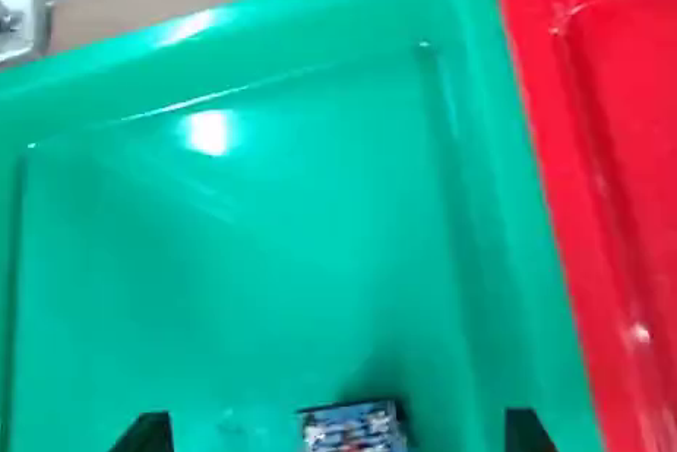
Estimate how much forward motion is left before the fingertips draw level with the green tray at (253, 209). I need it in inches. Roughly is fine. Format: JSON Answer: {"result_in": 4}
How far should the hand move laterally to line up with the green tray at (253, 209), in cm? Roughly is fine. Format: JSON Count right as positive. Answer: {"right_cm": -4}
